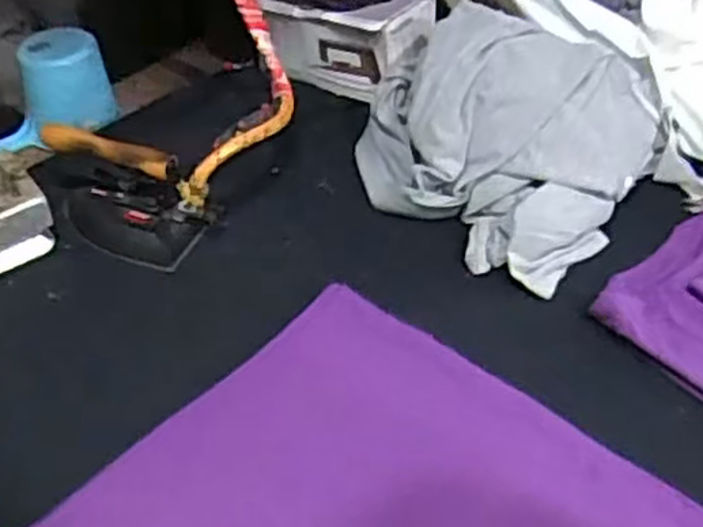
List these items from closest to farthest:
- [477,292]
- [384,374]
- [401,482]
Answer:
[401,482] → [384,374] → [477,292]

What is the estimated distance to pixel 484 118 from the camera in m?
1.008

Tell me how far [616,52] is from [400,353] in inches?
18.96

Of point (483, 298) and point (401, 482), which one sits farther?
point (483, 298)

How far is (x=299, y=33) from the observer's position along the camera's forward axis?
1197 mm

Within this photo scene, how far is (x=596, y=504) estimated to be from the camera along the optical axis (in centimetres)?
75.4

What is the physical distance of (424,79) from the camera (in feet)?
3.398

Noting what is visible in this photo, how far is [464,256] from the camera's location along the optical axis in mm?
985

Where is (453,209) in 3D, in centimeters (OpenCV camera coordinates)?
(11.6, -5.9, 102.6)

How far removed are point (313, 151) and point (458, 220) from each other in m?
0.240

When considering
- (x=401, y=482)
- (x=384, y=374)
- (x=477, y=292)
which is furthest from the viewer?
(x=477, y=292)

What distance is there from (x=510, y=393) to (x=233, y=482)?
0.930 feet

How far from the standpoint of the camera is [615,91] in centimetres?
102.9

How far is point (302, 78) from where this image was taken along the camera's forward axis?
4.086ft

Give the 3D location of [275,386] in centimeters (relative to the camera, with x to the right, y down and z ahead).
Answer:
(-7.7, 12.3, 84.5)

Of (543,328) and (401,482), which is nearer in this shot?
(401,482)

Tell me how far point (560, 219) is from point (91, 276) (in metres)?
0.531

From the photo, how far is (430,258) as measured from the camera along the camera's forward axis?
3.299 feet

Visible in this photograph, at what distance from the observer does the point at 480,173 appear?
3.318ft

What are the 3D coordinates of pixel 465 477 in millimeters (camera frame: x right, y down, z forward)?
(104, 199, 790)

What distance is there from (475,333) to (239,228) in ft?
1.061

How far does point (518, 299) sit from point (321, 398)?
25.1 cm
